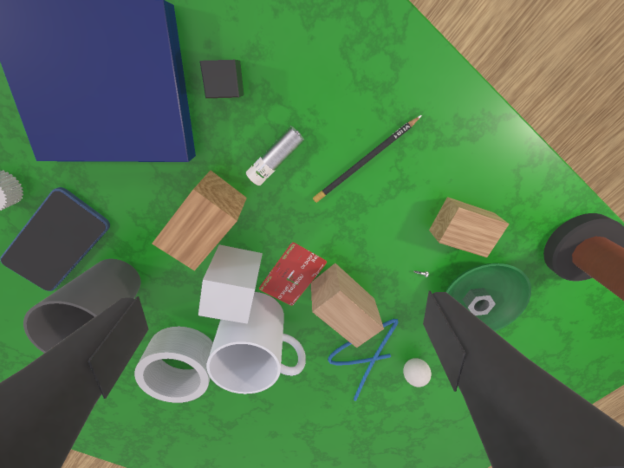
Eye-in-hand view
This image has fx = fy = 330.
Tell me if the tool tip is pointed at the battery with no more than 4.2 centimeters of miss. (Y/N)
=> Y
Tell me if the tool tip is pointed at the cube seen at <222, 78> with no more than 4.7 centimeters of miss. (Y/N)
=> N
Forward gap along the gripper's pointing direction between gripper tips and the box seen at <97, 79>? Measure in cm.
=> around 23.5 centimeters
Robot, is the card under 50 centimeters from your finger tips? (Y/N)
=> Y
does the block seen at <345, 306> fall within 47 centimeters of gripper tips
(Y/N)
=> Y
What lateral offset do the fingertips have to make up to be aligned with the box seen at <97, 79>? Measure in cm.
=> left by 18.2 centimeters
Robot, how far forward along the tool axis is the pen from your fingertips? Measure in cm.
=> around 26.0 centimeters
